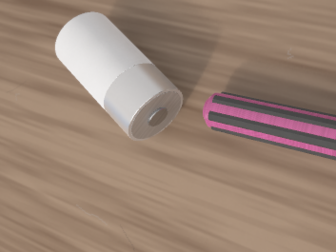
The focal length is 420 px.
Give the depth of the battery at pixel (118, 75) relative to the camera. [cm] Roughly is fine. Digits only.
20
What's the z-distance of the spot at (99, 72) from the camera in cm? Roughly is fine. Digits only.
20
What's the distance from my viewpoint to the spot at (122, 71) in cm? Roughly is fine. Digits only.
20
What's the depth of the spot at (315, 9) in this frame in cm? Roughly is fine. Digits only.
19
